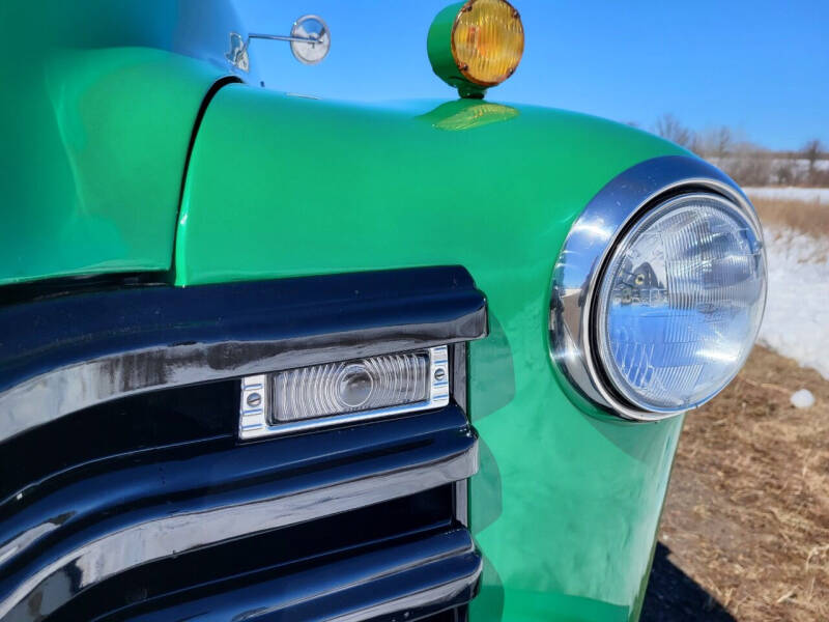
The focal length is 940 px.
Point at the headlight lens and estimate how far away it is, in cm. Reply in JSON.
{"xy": [681, 304], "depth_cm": 72.4}
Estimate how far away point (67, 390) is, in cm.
59.0
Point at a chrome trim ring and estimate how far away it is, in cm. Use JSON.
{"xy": [595, 257], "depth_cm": 71.7}
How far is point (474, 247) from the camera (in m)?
0.73
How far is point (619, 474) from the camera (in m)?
0.79
